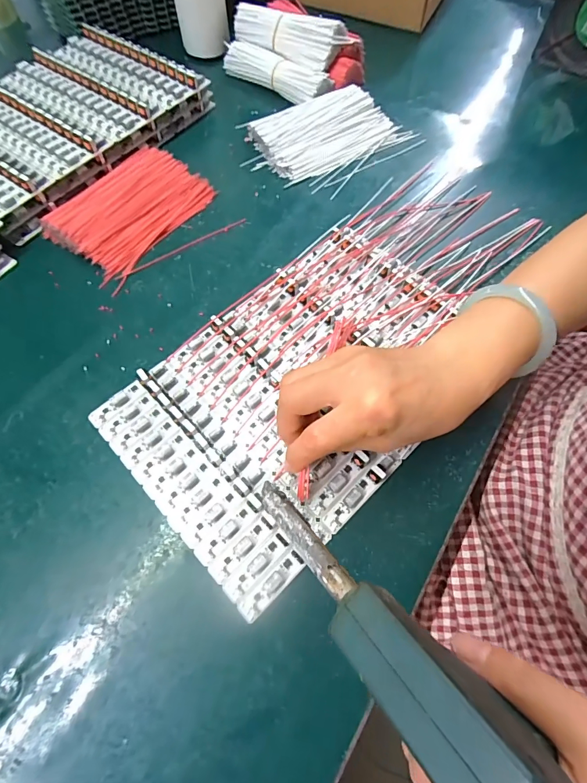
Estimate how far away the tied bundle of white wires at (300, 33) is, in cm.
47.0
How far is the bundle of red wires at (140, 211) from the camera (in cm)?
39.0
